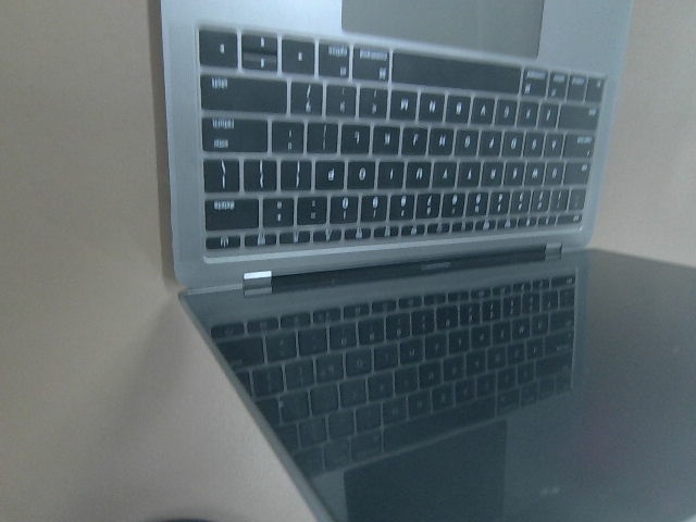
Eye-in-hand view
The spot at pixel (x=178, y=433) appears at a camera distance of 276 millimeters.
In this image, the depth of the spot at pixel (x=504, y=419) is roughly 168 millimeters.
Of the spot at pixel (x=214, y=446) and the spot at pixel (x=539, y=165), the camera is farther from the spot at pixel (x=539, y=165).
The range from the camera to the spot at pixel (x=406, y=340) is 218 millimeters.
Looking through the camera, the spot at pixel (x=646, y=69) is about 377 millimeters away.
The spot at pixel (x=272, y=330) lies at roughly 222 millimeters from the camera.
